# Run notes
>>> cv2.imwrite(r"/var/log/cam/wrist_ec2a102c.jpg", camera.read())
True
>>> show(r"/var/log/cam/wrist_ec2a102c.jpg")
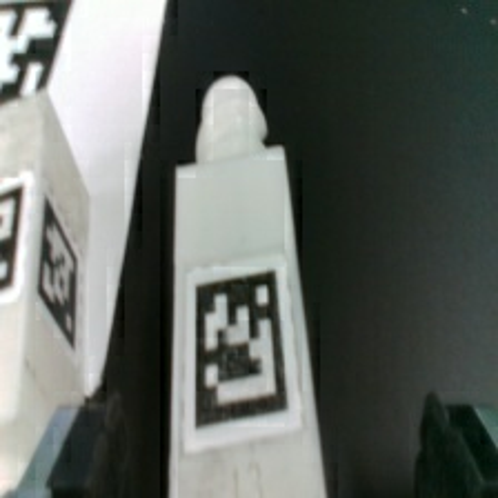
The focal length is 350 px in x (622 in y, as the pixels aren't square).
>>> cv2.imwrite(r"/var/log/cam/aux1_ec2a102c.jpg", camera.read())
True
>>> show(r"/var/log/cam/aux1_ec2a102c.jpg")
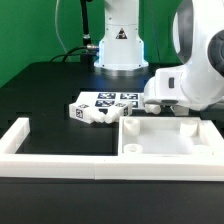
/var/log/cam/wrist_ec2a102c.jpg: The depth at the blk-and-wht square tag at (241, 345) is 7.8 cm.
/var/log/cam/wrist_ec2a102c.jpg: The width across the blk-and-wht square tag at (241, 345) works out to 1.9 cm.
